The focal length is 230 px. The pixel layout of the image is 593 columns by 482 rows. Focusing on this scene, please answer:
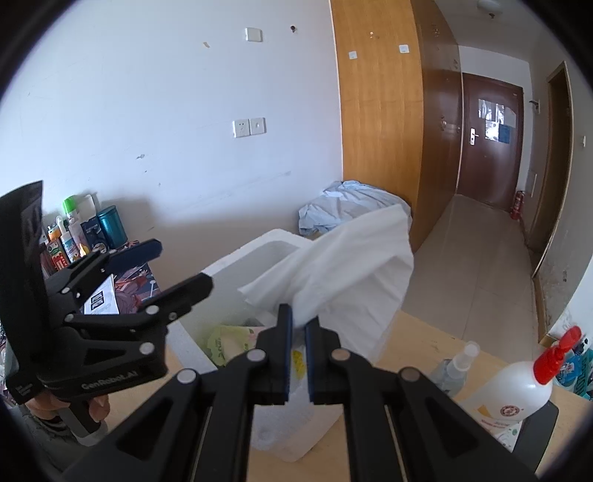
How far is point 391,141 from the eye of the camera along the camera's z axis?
1.219 metres

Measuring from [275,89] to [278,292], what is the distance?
121.9 cm

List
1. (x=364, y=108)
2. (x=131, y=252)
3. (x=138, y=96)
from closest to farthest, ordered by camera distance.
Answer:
1. (x=131, y=252)
2. (x=138, y=96)
3. (x=364, y=108)

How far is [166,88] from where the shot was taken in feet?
2.023

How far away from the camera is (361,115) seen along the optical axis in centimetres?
126.3

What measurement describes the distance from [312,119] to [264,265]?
126.6 cm

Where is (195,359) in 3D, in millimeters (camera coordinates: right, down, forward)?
(-71, 75, 135)

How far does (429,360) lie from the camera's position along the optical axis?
0.266m

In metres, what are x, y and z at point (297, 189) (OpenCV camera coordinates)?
(0.001, -0.382, 1.348)

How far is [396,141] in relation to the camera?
1196 millimetres

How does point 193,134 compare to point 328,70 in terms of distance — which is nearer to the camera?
point 193,134

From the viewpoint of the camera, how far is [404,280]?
132mm

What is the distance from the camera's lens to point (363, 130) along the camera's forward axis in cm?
131.6

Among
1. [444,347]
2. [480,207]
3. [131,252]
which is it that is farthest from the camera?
[480,207]

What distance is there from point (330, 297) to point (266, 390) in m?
0.057

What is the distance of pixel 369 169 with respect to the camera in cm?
144.3

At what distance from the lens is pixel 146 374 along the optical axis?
0.077 meters

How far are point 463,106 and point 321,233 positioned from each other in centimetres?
326.8

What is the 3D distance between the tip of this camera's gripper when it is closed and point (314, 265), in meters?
0.033

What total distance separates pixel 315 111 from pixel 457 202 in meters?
2.716

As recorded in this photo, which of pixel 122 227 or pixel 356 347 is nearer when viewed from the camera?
pixel 356 347

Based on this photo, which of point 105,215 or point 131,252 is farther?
point 105,215

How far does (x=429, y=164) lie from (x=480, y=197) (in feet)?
7.968

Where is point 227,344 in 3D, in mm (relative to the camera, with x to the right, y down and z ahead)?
(-75, 99, 223)

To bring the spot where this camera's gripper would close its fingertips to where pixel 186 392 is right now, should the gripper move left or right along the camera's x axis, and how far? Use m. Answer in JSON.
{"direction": "left", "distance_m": 0.037}

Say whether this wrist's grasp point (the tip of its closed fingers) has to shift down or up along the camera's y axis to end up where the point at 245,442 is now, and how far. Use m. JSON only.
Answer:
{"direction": "down", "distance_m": 0.019}

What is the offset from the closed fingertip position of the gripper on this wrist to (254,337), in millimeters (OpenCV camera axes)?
(-47, 55, 101)
